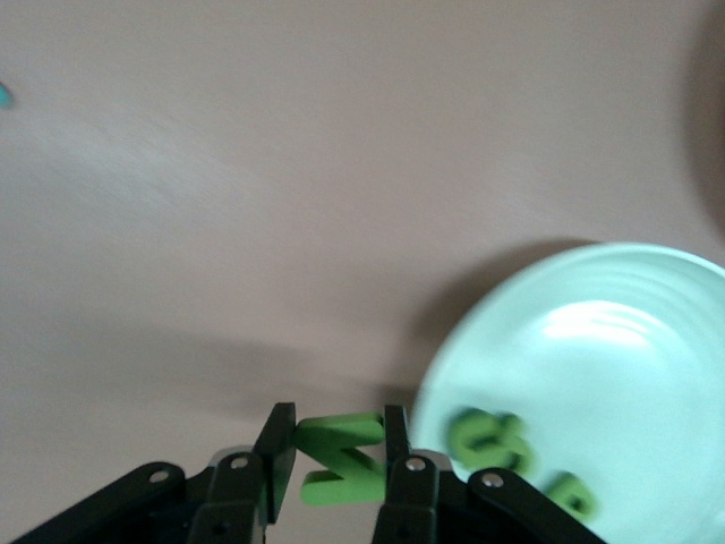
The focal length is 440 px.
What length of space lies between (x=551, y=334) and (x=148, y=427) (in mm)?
205

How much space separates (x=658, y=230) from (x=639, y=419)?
10.0 centimetres

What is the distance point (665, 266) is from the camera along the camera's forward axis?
205 millimetres

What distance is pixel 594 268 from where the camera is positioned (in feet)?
0.67

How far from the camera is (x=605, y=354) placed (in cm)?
22.5

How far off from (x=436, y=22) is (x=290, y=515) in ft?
0.83

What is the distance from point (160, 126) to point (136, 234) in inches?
2.01

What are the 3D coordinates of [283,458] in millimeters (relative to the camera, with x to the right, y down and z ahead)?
(-26, 58, 139)

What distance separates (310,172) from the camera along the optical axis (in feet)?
0.69

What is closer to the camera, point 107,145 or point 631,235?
point 107,145

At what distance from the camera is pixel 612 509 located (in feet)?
0.77

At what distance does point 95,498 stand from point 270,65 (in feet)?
0.60

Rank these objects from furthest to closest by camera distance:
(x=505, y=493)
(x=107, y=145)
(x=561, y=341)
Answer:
(x=561, y=341), (x=107, y=145), (x=505, y=493)

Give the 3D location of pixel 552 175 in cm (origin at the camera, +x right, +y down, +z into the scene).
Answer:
(9.3, -5.1, 21.8)

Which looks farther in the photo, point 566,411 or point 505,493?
point 566,411

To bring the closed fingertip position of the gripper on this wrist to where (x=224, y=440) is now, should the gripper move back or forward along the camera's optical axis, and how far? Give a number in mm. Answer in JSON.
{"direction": "forward", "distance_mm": 53}

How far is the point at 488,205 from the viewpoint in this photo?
0.713 feet

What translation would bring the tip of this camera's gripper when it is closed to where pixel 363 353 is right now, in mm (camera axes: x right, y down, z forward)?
(9, -24, 55)

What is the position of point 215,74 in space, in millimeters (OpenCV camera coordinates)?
(-69, -94, 201)

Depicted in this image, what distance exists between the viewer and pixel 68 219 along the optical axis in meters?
0.20

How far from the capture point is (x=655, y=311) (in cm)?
22.1

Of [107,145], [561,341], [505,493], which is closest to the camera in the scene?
[505,493]

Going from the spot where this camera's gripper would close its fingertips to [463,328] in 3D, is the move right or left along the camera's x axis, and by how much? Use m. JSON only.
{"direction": "right", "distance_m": 0.060}

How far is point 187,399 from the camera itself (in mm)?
214

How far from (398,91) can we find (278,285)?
10.9 centimetres

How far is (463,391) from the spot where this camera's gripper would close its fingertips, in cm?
7.7
